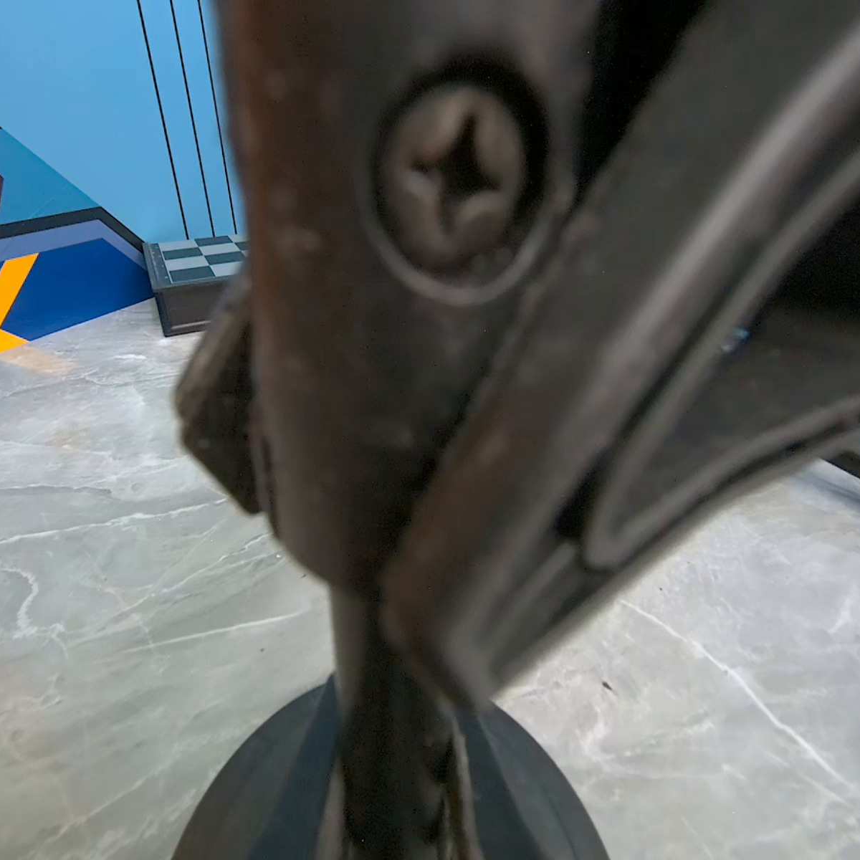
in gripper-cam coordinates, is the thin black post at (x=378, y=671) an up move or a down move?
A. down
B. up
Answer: B
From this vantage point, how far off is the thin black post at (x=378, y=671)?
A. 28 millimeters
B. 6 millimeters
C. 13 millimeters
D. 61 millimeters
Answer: D
